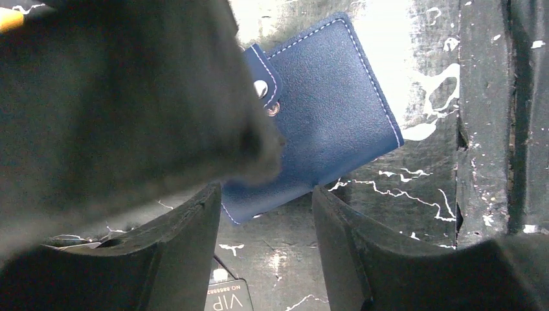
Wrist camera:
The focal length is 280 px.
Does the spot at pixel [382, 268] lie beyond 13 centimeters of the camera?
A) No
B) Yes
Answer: A
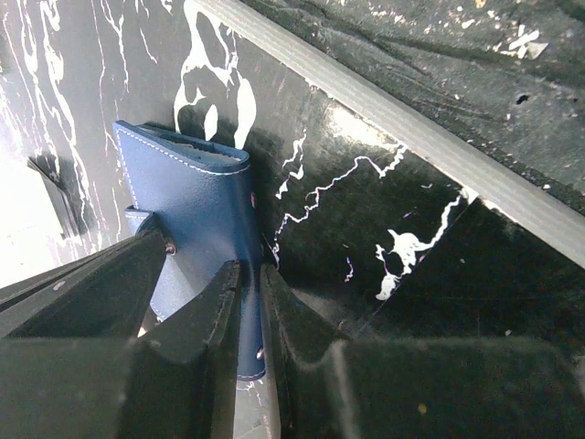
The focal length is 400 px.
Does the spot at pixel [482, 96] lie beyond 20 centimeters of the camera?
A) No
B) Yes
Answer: A
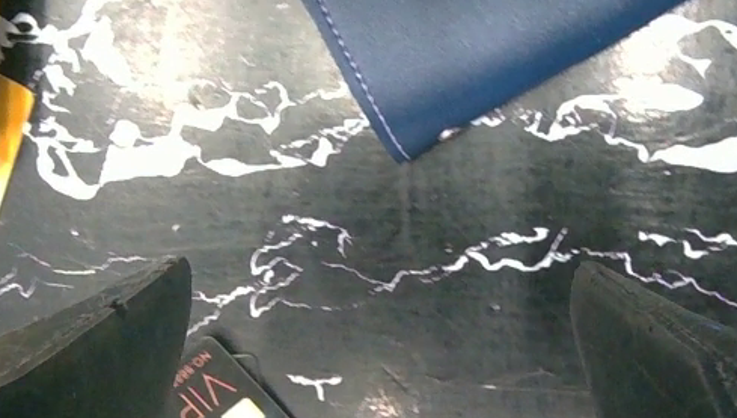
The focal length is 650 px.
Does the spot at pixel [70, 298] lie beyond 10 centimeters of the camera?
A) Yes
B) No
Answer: A
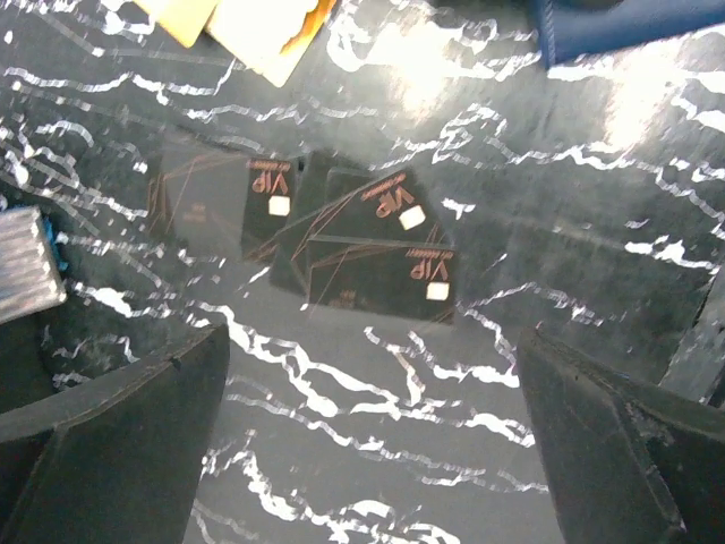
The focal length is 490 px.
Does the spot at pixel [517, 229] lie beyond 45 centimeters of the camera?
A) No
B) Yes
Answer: A
